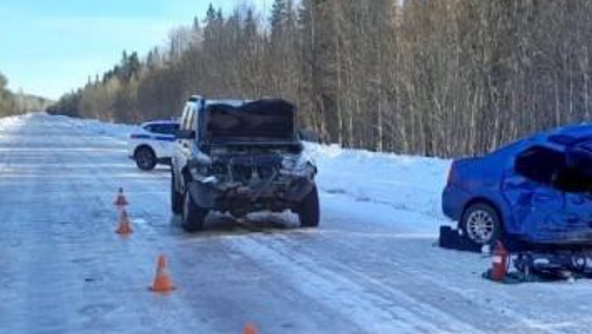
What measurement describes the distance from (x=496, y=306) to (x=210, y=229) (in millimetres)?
7534

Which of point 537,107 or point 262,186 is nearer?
point 262,186

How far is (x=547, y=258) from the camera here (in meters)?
11.0

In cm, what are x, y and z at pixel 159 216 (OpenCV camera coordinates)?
(-258, 93, 1799)

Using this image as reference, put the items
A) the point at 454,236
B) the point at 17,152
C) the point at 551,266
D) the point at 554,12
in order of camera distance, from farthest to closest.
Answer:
the point at 17,152
the point at 554,12
the point at 454,236
the point at 551,266

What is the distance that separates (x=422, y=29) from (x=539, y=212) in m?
28.0

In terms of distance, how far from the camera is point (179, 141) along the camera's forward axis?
16746 millimetres

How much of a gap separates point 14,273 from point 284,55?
54.7m

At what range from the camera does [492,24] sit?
4036cm

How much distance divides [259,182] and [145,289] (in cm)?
513

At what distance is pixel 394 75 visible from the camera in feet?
137

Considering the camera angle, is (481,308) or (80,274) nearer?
(481,308)

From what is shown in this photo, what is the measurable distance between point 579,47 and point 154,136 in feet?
52.3

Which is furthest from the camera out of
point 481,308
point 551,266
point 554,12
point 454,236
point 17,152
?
point 17,152

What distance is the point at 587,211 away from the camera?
1213 centimetres

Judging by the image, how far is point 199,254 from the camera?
12.8 metres

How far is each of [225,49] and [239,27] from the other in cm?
229

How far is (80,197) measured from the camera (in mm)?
21993

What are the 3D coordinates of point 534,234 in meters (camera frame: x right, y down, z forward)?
(3.19, 0.90, 12.33)

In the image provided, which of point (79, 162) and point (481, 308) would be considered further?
point (79, 162)

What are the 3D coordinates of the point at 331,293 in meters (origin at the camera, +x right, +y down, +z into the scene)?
(0.37, 1.31, 9.76)

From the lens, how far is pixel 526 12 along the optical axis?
3988 centimetres

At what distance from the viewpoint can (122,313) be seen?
8.97m
